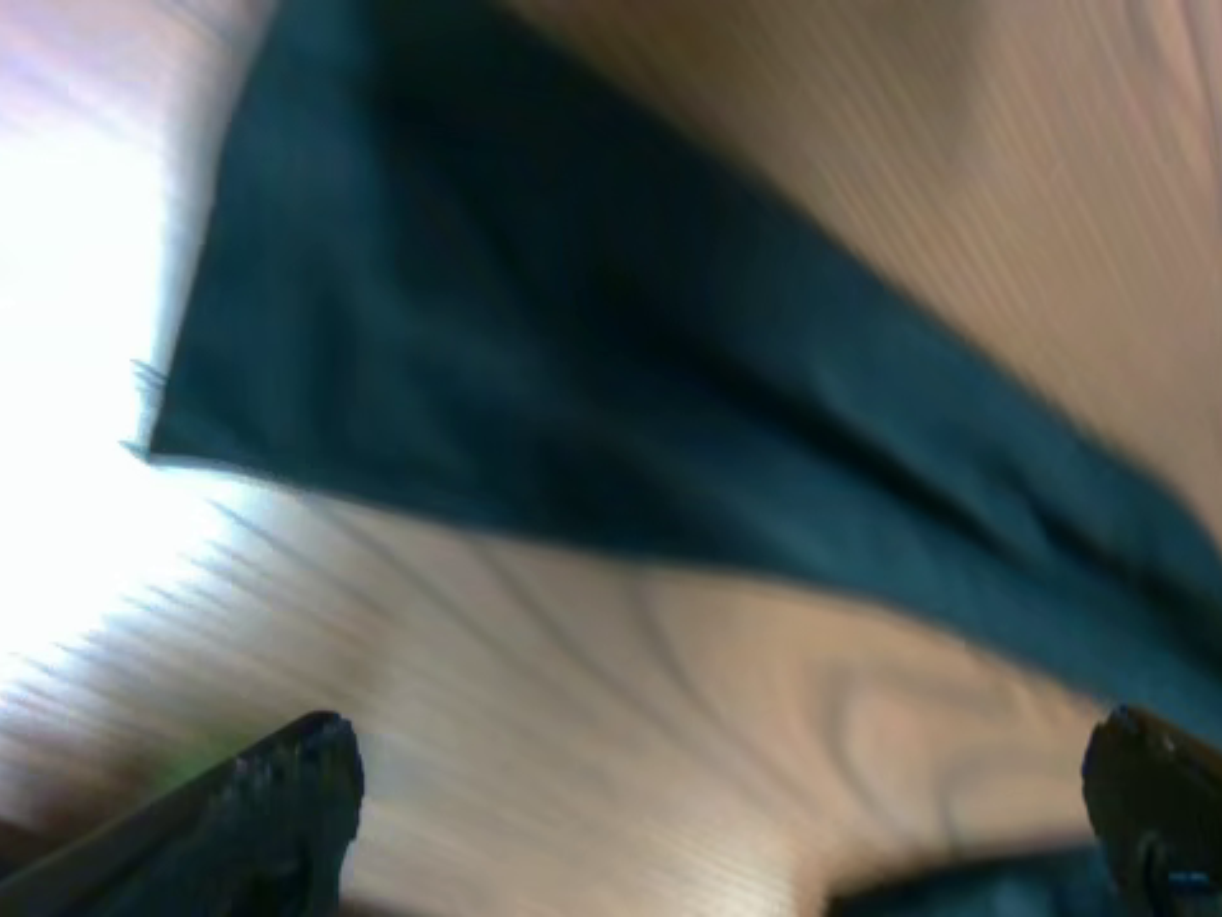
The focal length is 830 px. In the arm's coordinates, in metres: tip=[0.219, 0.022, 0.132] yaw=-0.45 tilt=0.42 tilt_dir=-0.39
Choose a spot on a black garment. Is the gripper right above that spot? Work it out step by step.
Black garment: at (530, 340)
Spot straight below the gripper: (494, 374)
Error right in the picture ≈ 0.011 m
Error up in the picture ≈ 0.007 m
Picture right, in the arm's axes = (cos(yaw), sin(yaw)) = (cos(-0.45), sin(-0.45)) = (0.900, -0.435)
Picture up, in the arm's axes = (-sin(yaw), cos(yaw)) = (0.435, 0.900)
Move = error right × picture right + error up × picture up = 0.011 × (0.900, -0.435) + 0.007 × (0.435, 0.900) = (0.013, 0.002) m
New position = tip + move = (0.219, 0.022) + (0.013, 0.002) = (0.232, 0.024) m
Length of the move = √(0.013² + 0.002²) = 0.013 m
Lined up (within 0.02 m)? 0.013 < 0.02, so yes
